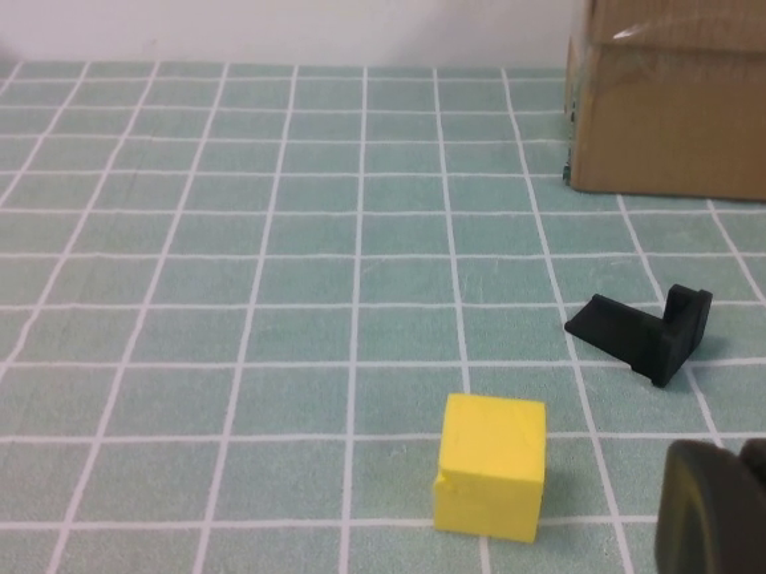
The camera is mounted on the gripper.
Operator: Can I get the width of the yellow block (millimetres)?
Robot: 34
